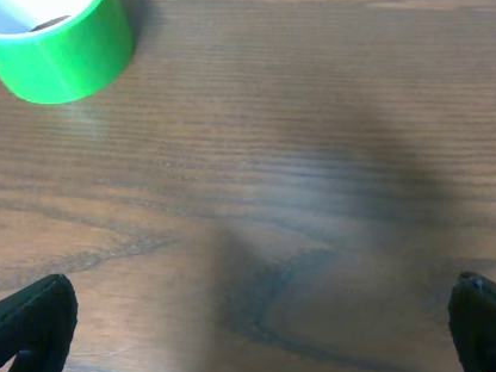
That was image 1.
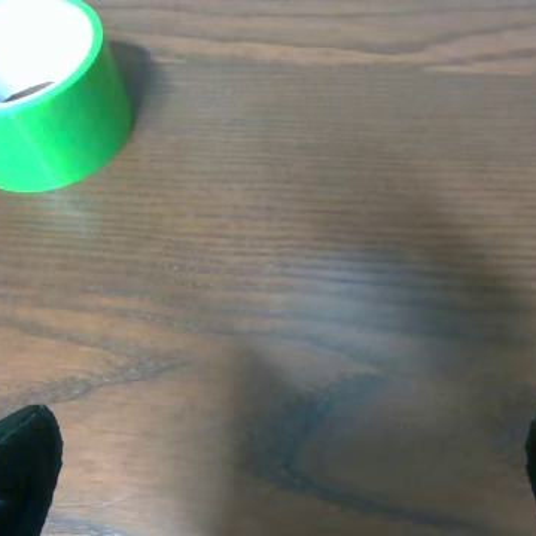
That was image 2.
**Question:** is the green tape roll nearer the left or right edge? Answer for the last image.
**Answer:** left

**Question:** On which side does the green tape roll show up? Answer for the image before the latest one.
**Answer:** left

